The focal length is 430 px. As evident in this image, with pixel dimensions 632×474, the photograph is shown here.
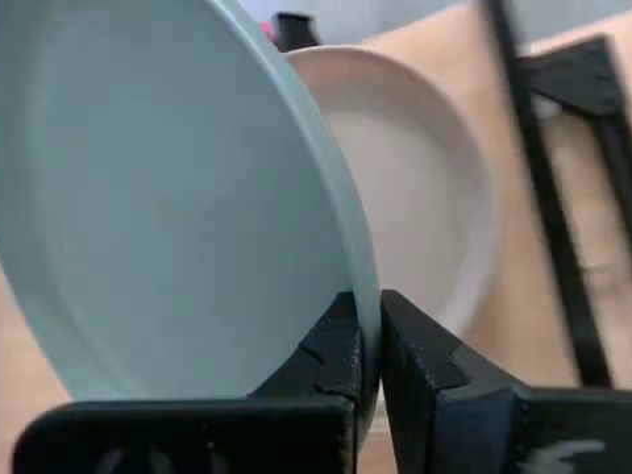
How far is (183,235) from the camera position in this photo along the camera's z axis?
0.14 meters

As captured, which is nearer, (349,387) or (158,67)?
(349,387)

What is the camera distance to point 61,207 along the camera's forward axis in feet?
0.56

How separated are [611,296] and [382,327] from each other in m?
0.28

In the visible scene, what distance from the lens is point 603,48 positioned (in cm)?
31.3

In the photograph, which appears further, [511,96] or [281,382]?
[511,96]

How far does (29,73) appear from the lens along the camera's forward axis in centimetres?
15.3

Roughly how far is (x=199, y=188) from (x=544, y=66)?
311 millimetres

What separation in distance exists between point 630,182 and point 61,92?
342mm

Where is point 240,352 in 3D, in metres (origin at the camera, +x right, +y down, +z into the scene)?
(-0.025, 0.038, 0.141)

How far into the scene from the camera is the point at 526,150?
12.55 inches

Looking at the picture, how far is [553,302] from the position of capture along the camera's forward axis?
0.30 metres

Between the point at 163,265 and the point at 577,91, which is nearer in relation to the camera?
the point at 163,265

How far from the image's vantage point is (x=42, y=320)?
17.8cm

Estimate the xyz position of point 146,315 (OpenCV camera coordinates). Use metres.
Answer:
(-0.064, 0.030, 0.162)

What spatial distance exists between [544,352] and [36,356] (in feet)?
1.19

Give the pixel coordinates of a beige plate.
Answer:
(419, 163)

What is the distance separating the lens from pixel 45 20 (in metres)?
0.14
